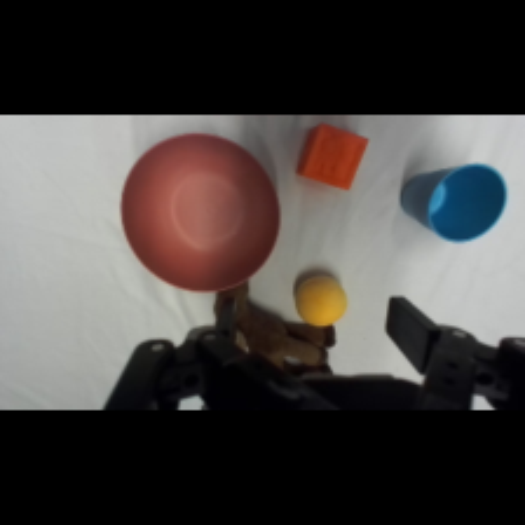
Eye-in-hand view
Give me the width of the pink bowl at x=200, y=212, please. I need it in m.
To fit around the pink bowl at x=200, y=212, the fingers should spread 0.176 metres.
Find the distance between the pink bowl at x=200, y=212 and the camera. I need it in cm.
The pink bowl at x=200, y=212 is at a depth of 37.2 centimetres.
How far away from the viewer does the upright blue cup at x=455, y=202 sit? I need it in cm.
The upright blue cup at x=455, y=202 sits 34.5 centimetres from the camera.
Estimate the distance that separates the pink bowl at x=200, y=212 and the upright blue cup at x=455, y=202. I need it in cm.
The pink bowl at x=200, y=212 and the upright blue cup at x=455, y=202 sit about 31.8 centimetres from each other.
